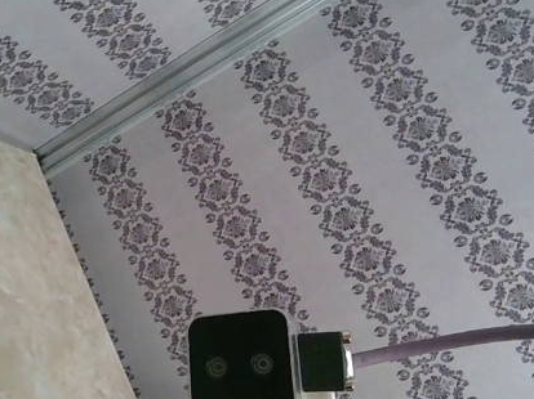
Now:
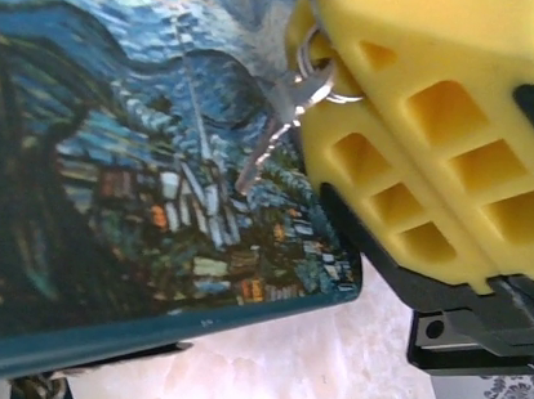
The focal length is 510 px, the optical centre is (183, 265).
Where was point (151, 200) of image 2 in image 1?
out of view
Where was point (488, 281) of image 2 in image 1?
out of view
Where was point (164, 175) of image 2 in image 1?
out of view
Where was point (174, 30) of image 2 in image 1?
out of view
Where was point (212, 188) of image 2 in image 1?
out of view
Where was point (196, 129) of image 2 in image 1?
out of view
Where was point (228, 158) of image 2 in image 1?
out of view
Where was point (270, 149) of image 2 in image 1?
out of view
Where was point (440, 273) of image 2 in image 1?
out of view
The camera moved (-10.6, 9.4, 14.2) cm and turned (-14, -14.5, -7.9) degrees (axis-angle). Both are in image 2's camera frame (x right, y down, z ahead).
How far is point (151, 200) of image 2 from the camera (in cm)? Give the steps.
In image 1: out of view, so can't triangulate
Estimated depth: about 6.5 cm
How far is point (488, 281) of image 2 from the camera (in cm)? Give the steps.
In image 1: out of view, so can't triangulate
Estimated depth: about 9.9 cm
